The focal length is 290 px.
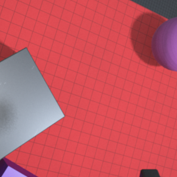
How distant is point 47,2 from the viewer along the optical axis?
278mm

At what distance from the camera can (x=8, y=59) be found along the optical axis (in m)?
0.22

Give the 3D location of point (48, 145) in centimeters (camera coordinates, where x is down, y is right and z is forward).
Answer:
(5.5, -3.8, 27.8)

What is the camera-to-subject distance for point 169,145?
0.34 metres

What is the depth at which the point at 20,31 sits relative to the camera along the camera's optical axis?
0.873ft

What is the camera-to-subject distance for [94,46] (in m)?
0.30

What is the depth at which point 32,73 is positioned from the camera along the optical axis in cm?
23.2

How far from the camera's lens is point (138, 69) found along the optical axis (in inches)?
12.73

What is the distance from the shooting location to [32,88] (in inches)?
9.13

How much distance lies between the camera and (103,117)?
30.4 cm
